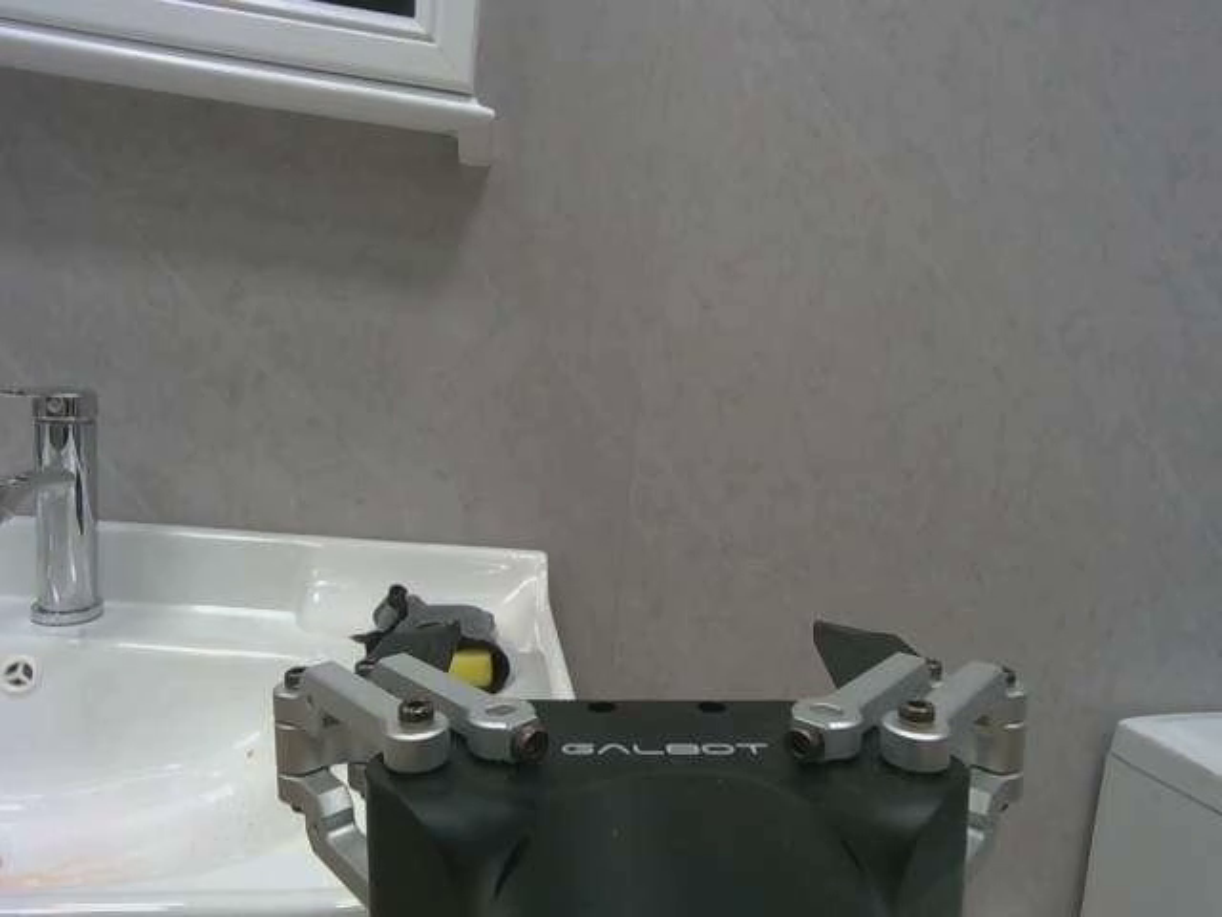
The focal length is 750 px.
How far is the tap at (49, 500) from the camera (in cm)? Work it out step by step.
True size ≈ 19.5 cm
Edge pixels: (46, 389), (53, 626)
Size in pixels = √((53 - 46)² + (626 - 389)²) = 237 px
Depth = focal length × true size / size in pixels = 750 × 19.5 / 237 = 61.7 cm
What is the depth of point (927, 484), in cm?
81.4
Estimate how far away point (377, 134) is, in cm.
69.0
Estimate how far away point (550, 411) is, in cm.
74.1
